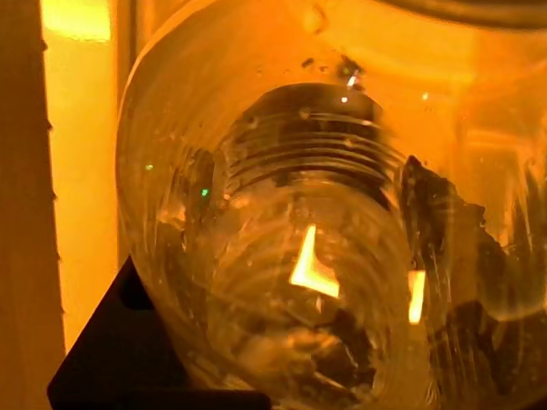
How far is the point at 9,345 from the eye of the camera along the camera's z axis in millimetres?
636

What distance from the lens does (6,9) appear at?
0.460m

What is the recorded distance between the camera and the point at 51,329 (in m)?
0.641

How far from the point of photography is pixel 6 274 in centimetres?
58.7

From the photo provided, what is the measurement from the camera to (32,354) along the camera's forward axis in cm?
65.0

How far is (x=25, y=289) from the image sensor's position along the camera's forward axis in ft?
1.979

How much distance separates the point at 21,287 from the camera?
60.1cm

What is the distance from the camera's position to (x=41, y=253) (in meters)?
0.586

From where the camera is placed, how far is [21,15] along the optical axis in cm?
46.5
